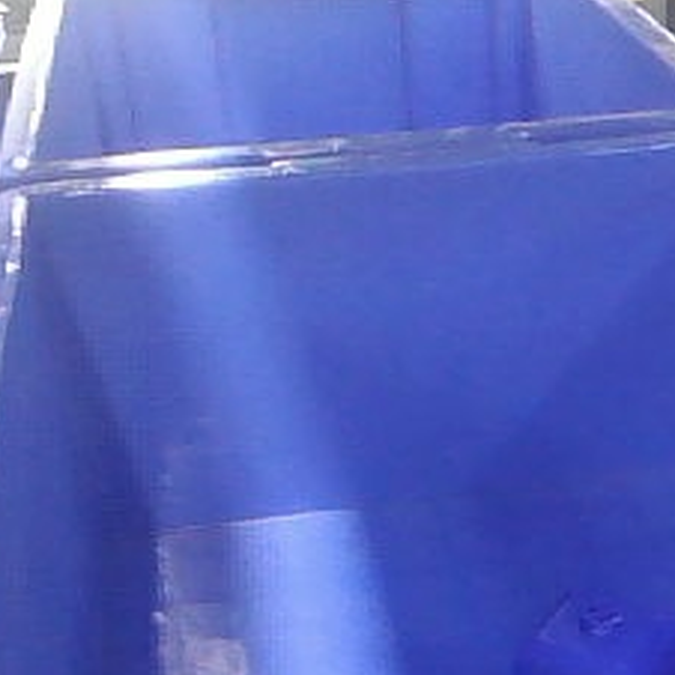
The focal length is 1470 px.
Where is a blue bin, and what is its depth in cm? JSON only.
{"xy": [237, 58], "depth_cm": 105.8}
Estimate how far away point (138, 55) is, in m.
1.04
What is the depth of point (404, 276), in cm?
66.6
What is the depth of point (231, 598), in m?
0.65
